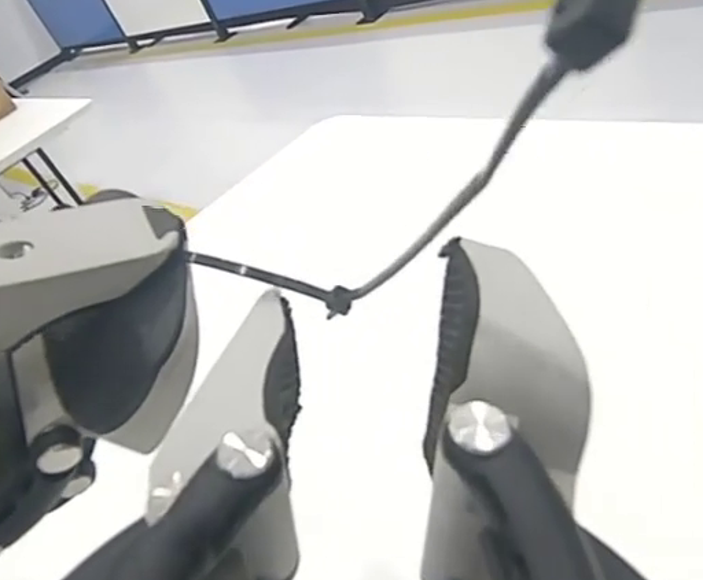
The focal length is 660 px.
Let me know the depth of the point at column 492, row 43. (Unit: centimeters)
227.7

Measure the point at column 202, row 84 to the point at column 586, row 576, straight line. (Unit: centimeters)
347.9

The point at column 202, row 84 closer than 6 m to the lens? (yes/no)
Yes.

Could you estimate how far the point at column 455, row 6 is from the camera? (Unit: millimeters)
2695

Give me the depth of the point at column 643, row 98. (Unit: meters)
1.659

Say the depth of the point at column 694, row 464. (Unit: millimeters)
260

